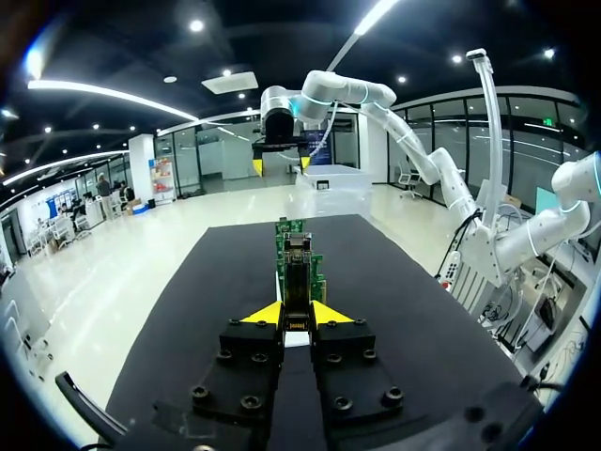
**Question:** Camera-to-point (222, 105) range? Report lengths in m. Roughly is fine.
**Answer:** I'd estimate 4.2 m.

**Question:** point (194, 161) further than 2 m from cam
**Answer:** Yes

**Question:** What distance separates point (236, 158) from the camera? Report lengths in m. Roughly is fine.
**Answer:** It's 5.3 m away.

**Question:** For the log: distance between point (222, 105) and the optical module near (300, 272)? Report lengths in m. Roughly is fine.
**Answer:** I get 5.7 m.

